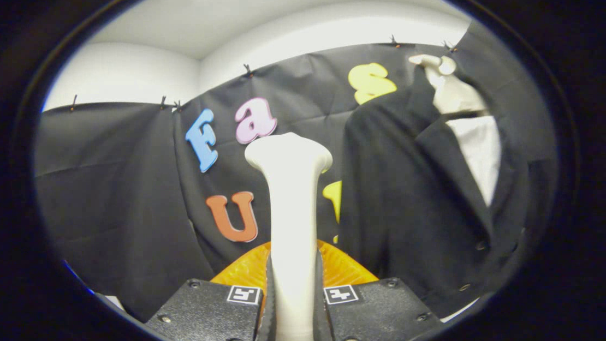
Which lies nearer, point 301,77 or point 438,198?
point 438,198

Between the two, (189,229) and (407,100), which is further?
(189,229)

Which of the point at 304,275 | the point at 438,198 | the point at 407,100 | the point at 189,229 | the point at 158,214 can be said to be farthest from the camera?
the point at 189,229

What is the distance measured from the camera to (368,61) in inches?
23.25

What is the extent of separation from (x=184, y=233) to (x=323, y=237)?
0.711 metres

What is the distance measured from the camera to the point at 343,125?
645 millimetres

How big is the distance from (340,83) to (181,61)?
1439 mm

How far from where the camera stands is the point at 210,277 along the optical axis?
719 millimetres

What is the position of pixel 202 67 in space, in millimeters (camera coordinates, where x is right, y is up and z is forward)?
(-847, 1020, 1059)

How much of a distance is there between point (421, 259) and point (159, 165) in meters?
1.061

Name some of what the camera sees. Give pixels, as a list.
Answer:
- black booth cloth [117, 190]

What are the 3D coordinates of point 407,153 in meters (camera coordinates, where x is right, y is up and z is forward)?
(0.130, 0.024, 0.190)

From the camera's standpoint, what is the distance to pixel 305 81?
0.670 meters

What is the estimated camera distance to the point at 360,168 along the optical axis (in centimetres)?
24.6

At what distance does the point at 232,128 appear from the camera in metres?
0.759

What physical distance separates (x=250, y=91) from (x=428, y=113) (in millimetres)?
784

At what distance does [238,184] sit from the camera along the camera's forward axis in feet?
2.502

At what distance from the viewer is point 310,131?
0.676m
